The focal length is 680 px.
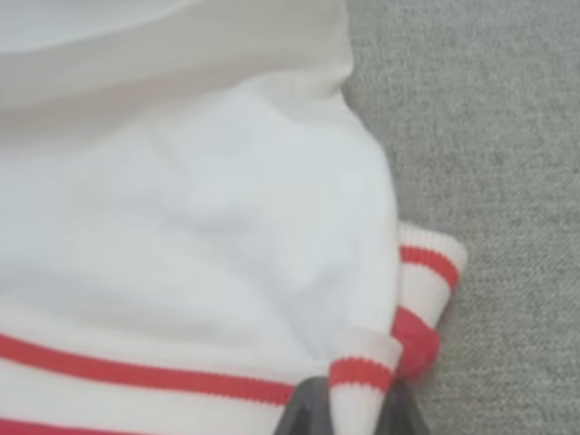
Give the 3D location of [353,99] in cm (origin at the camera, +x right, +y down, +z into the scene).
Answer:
(1.5, -2.7, 16.5)

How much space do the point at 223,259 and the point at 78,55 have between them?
0.200ft

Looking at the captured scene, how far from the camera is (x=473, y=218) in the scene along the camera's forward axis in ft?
0.424

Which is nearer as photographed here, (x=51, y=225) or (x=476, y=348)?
(x=476, y=348)

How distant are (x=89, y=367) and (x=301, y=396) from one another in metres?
0.042

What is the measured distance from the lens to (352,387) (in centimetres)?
9.6

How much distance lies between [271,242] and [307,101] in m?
0.045

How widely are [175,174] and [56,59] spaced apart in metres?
0.038

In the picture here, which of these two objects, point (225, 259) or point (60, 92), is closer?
point (225, 259)

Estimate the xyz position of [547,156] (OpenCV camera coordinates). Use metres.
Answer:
(0.054, -0.013, 0.141)

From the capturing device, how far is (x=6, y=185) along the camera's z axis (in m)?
0.151

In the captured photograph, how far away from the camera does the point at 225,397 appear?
0.358 feet

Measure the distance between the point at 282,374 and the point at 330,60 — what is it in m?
0.087

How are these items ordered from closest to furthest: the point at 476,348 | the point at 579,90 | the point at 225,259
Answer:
the point at 476,348
the point at 225,259
the point at 579,90

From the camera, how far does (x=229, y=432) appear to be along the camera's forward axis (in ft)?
0.340

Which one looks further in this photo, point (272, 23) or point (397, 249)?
point (272, 23)

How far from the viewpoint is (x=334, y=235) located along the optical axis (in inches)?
4.90

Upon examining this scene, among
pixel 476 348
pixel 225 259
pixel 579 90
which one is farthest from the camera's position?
pixel 579 90

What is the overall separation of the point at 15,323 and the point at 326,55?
0.305 feet

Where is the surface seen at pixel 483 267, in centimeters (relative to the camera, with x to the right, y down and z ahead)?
(3.5, 0.8, 12.0)

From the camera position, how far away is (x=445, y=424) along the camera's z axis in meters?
0.097

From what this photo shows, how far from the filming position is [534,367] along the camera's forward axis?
10.3cm

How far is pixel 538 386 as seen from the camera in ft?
0.328
